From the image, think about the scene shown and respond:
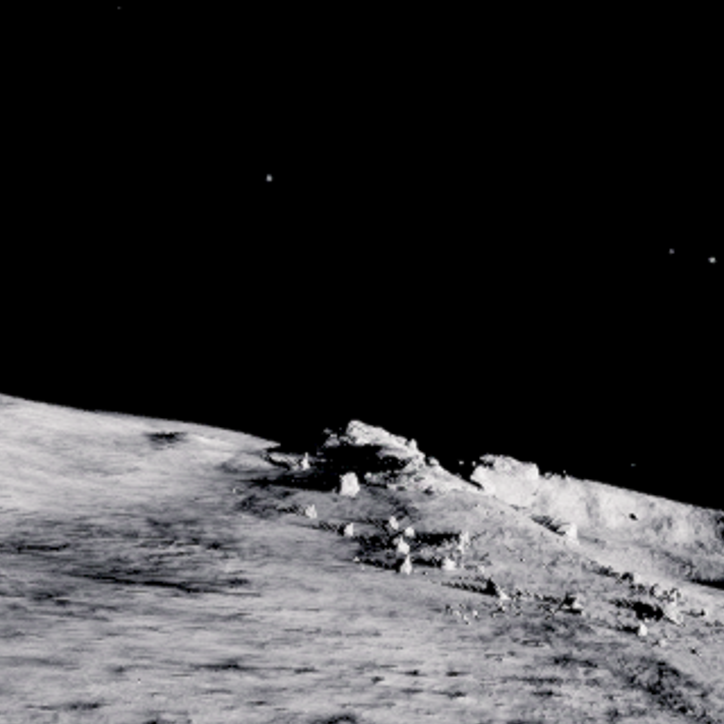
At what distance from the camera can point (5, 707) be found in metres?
9.38

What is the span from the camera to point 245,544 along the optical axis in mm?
50464

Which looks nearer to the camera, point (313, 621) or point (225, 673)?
point (225, 673)

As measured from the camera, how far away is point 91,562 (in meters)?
30.8

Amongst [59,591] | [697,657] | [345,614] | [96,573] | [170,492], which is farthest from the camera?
[170,492]

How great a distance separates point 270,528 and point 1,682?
56.5m

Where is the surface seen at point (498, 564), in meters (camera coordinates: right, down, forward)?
(12.55, 18.66, 63.41)

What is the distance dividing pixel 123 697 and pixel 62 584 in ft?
36.8

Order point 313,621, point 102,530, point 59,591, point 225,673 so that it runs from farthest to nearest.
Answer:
1. point 102,530
2. point 313,621
3. point 59,591
4. point 225,673

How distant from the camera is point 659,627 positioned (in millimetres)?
46413

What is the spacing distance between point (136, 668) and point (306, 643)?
7.57 m

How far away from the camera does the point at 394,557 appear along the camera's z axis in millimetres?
58776

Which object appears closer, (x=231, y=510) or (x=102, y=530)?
(x=102, y=530)

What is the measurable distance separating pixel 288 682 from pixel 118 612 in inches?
234

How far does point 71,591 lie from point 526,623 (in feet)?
78.4

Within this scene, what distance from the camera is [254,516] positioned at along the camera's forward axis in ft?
233

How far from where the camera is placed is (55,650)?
12806 millimetres

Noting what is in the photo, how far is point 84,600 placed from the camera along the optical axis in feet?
62.2

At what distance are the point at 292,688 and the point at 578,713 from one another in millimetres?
8303

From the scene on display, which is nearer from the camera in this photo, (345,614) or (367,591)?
(345,614)

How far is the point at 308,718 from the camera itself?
12217 millimetres

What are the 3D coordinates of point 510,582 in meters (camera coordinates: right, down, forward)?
(11.80, 17.65, 55.06)

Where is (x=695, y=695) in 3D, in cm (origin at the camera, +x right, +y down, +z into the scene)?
(1200, 1211, 2451)
